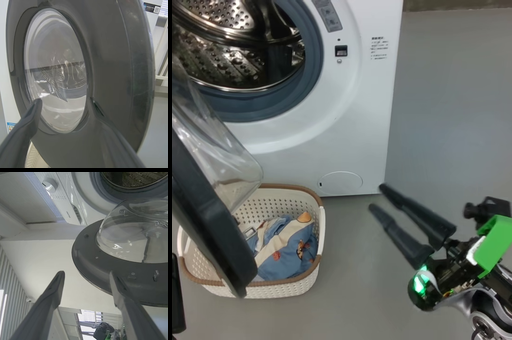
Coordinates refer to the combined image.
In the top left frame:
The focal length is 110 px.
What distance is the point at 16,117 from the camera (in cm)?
51.4

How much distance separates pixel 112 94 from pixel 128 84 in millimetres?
19

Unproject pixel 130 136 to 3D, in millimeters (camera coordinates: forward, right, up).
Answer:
(118, 45, -51)

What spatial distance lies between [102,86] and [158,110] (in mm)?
1301

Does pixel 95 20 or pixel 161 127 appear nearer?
pixel 95 20

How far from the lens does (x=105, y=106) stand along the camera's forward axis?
129 millimetres

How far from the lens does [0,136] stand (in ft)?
1.917

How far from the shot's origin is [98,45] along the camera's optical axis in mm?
120

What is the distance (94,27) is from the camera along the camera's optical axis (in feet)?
0.389

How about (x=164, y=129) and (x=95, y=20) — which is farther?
(x=164, y=129)

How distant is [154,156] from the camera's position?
2.245 feet

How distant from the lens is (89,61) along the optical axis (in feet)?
0.434

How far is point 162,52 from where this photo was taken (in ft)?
4.563

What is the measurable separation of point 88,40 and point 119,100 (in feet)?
0.232

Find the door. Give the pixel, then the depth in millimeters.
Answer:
(117, 70), 113 millimeters

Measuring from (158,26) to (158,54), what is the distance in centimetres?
32.0

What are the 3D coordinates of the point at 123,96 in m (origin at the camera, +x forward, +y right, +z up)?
(0.115, 0.036, -0.012)

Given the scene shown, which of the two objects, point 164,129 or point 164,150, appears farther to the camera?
point 164,129
